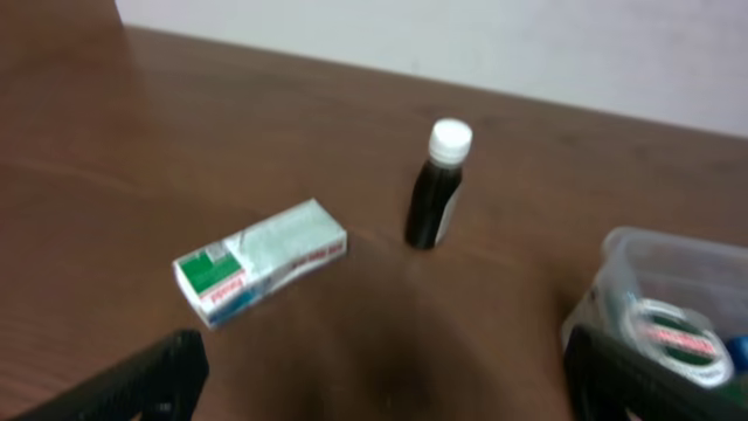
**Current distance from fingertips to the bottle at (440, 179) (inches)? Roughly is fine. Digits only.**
8

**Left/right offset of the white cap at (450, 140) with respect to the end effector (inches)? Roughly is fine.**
right by 2

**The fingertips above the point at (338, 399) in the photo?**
yes

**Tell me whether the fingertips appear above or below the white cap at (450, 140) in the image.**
below

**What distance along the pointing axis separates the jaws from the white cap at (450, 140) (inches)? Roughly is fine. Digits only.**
8

